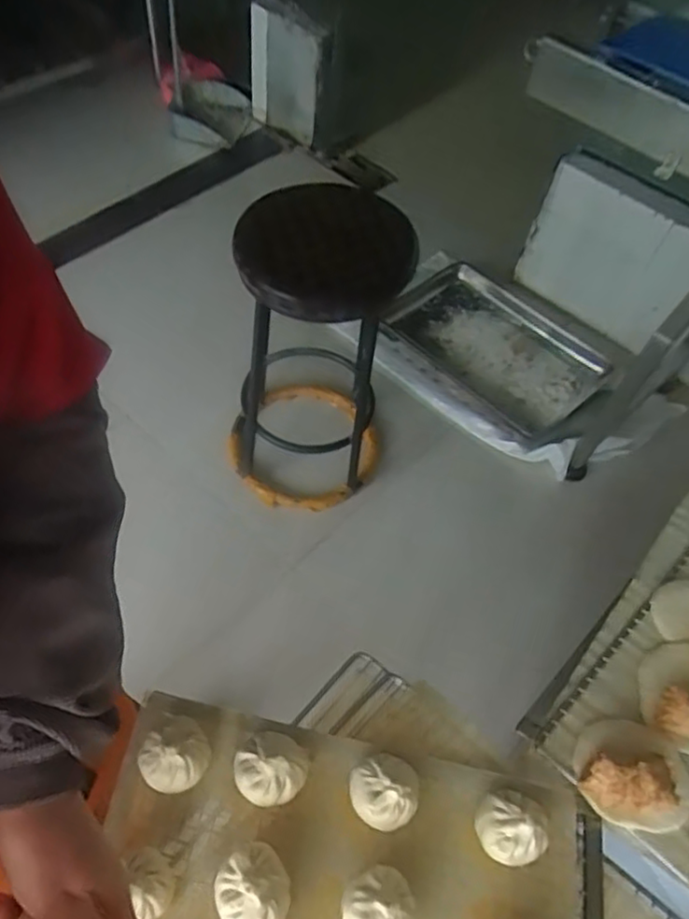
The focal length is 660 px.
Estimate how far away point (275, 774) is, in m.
0.521
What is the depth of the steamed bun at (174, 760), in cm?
54.4
